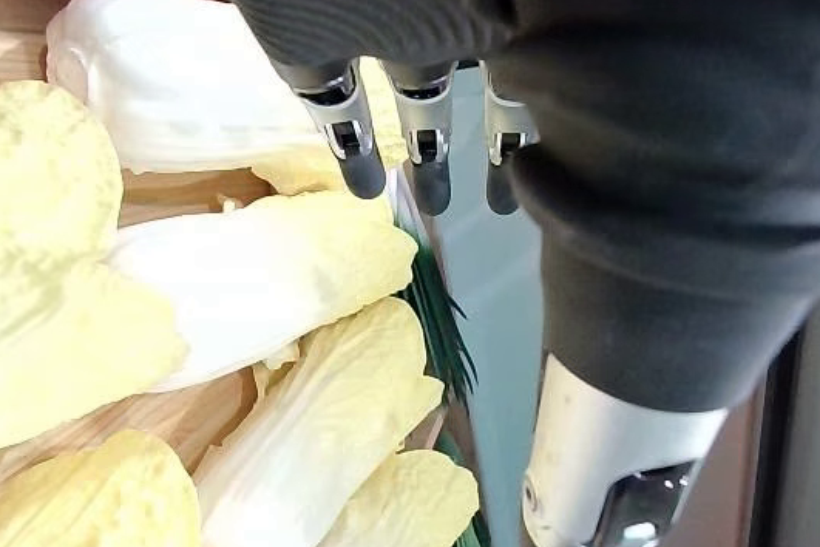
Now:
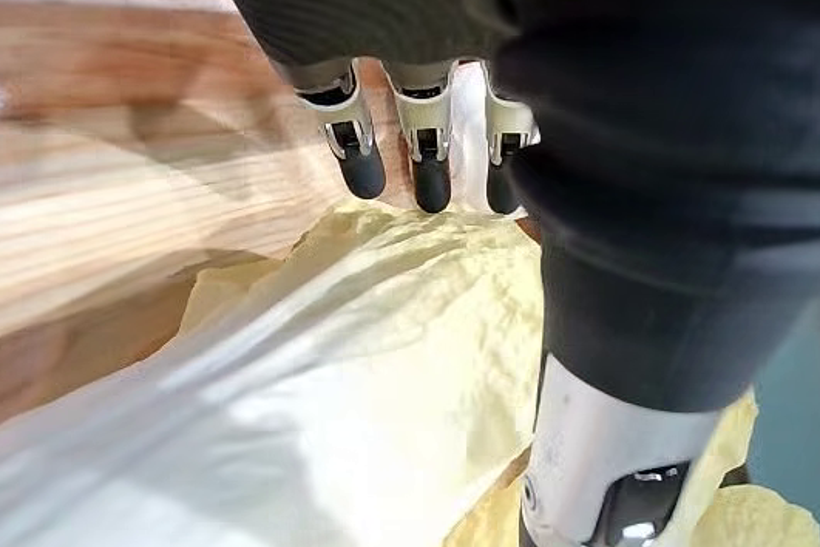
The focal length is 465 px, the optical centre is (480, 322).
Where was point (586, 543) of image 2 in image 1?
on the gripper
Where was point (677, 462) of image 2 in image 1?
on the gripper
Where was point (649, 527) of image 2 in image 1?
on the gripper
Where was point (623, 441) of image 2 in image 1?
on the gripper
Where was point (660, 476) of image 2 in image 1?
on the gripper
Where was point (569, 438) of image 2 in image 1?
on the gripper
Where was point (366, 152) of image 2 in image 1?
on the gripper
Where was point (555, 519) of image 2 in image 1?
on the gripper
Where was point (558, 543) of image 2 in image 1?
on the gripper
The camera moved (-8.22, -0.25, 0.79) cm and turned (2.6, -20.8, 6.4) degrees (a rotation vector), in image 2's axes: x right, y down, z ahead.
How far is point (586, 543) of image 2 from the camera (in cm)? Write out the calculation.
Match in image 1: it moves with the camera, so can't triangulate
Depth: about 8.9 cm
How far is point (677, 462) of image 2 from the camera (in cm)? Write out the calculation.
Match in image 1: it moves with the camera, so can't triangulate
Depth: about 7.7 cm
